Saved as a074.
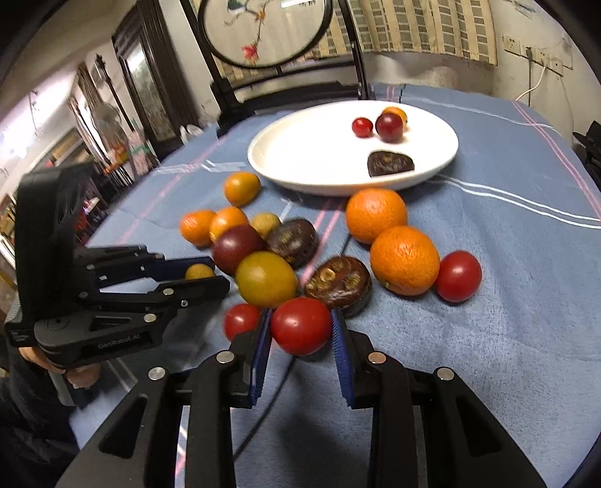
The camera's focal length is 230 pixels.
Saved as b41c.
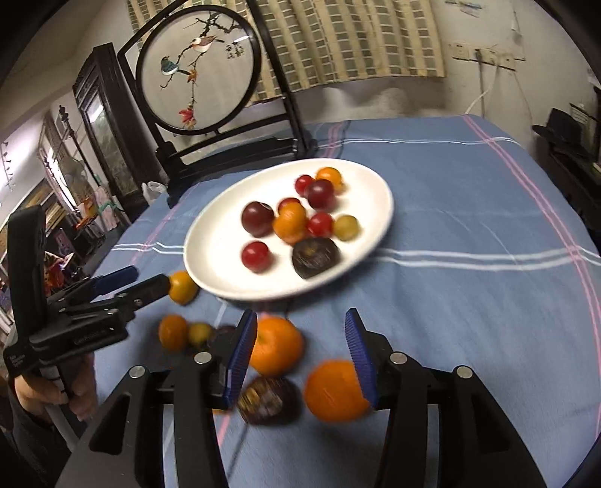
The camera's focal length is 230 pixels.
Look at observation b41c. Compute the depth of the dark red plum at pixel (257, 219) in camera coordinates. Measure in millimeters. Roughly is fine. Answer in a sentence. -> Its depth is about 254 mm.
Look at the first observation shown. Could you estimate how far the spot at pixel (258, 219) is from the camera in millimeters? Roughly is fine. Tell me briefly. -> 192 mm or so.
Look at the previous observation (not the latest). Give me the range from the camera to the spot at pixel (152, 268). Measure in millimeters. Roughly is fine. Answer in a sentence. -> That's 155 mm.
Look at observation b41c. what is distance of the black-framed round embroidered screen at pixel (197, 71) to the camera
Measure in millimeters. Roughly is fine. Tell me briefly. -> Looks like 308 mm.
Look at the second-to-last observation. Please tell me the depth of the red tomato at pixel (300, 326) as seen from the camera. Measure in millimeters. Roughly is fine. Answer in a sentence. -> I'd say 104 mm.
